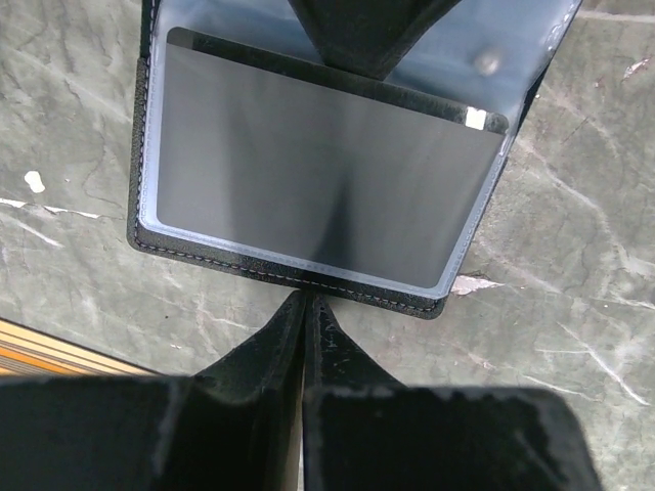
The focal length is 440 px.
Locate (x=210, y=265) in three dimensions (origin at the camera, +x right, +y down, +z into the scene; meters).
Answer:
(-0.037, 0.006, 0.141)

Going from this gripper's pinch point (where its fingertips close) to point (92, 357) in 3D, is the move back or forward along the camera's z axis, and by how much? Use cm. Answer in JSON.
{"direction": "forward", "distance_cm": 2.0}

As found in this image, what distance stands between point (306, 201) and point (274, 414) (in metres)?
0.073

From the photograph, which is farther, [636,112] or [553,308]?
[553,308]

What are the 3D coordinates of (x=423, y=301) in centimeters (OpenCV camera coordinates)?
(3.1, 1.8, 14.1)

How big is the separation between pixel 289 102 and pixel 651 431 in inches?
7.28

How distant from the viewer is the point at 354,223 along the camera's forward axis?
0.128 meters

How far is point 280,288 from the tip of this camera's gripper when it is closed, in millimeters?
10

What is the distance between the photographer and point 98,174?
0.136 m

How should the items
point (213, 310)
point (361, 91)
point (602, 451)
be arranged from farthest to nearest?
point (602, 451) → point (213, 310) → point (361, 91)

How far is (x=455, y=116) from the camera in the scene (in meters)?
0.113

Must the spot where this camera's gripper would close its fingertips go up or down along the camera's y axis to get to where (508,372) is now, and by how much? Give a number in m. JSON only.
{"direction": "down", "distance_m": 0.029}

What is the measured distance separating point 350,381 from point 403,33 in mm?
69

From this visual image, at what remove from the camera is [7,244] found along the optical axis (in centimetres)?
15.0

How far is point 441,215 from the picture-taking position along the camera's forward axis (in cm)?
12.6

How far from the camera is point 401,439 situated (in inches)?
1.23

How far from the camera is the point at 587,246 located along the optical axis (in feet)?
0.451

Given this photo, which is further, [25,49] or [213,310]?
[213,310]

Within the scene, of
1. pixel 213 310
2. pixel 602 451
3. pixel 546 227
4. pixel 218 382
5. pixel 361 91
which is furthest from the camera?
pixel 602 451

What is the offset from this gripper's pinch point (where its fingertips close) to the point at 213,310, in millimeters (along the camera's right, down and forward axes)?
(-34, 5, 8)

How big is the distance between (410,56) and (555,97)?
0.140ft

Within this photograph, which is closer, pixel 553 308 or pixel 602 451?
pixel 553 308

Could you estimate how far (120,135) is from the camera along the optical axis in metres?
0.130

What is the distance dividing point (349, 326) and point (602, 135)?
97 mm

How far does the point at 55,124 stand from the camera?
130mm

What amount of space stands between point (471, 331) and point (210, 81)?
116 millimetres

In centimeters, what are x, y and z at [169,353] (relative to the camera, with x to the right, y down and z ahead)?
(-6.0, 4.1, 16.8)
